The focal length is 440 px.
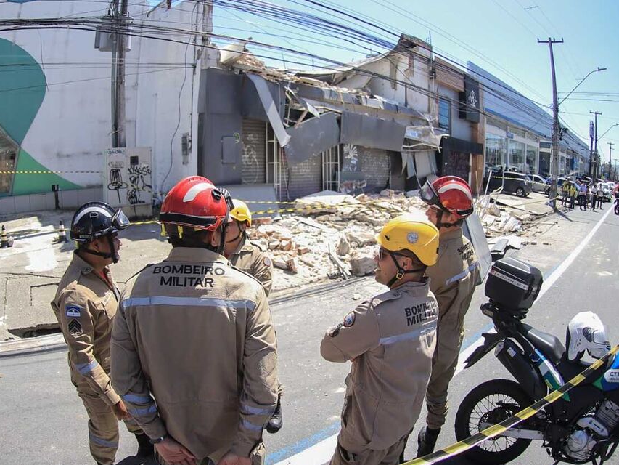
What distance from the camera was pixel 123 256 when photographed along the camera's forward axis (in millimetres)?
8465

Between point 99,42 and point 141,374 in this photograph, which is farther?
point 99,42

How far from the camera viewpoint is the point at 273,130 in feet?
47.1

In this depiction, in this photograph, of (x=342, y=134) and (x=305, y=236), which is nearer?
(x=305, y=236)

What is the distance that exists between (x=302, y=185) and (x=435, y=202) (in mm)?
13084

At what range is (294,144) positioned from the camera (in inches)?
566

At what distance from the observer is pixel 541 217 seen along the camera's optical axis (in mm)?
18858

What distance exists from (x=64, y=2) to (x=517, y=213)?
59.5 ft

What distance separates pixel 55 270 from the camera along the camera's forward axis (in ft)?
24.2

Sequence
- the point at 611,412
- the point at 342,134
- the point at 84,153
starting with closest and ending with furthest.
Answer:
the point at 611,412
the point at 84,153
the point at 342,134

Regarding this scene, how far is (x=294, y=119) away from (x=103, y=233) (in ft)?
43.6

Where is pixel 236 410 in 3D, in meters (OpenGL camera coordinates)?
(-0.31, -0.75, -1.84)

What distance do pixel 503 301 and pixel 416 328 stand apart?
132 cm

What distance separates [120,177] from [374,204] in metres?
7.71

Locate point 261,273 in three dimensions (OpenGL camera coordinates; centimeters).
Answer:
(-38, -32, -340)

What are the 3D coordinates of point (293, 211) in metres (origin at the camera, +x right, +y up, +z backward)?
(-0.49, 0.65, -12.99)

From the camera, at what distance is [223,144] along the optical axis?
1320 centimetres

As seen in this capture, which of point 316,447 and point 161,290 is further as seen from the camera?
point 316,447

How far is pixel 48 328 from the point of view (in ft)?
18.4

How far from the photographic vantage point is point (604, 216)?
2129 centimetres

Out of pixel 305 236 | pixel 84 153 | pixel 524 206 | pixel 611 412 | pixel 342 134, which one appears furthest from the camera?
pixel 524 206

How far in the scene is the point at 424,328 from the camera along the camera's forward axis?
2053 mm

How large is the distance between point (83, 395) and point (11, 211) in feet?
40.3
